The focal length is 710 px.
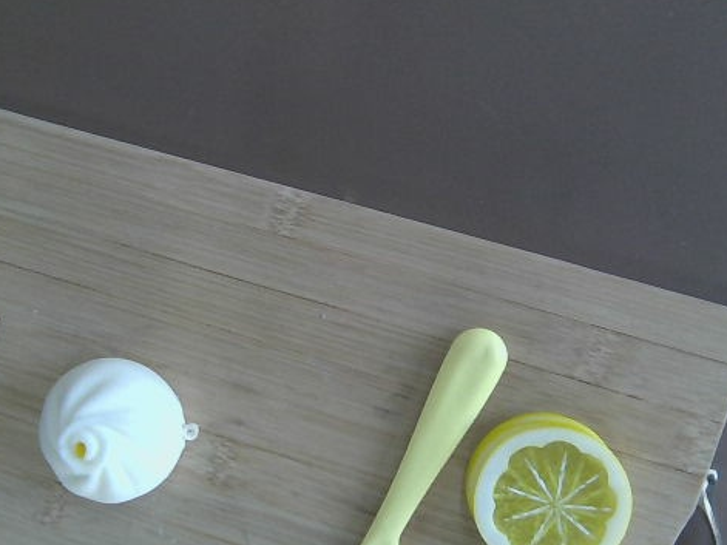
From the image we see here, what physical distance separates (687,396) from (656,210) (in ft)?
0.240

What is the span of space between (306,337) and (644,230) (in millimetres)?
142

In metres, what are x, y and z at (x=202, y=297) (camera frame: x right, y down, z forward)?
(-0.068, 0.010, 0.299)

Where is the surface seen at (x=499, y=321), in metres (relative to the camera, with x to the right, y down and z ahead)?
(0.053, 0.020, 0.281)

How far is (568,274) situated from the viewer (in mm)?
277

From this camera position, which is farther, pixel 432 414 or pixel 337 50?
pixel 337 50

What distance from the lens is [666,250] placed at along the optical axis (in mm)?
286

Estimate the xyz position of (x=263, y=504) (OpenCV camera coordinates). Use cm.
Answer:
(-4.3, 9.9, 30.1)

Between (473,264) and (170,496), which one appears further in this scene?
(170,496)

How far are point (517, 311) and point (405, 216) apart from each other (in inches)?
2.41

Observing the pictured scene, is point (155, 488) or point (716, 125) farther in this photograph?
point (155, 488)

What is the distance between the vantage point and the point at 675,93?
282mm

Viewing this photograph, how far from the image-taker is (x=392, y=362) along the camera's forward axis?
0.947ft

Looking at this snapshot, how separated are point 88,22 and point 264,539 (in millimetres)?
239

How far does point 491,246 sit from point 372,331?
0.191 ft

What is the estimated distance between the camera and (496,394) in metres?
0.282

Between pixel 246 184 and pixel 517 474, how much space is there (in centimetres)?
15.7

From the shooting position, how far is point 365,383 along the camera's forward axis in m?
0.291

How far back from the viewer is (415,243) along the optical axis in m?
0.285

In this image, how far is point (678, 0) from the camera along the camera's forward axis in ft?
0.916

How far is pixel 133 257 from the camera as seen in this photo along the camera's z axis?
0.303m
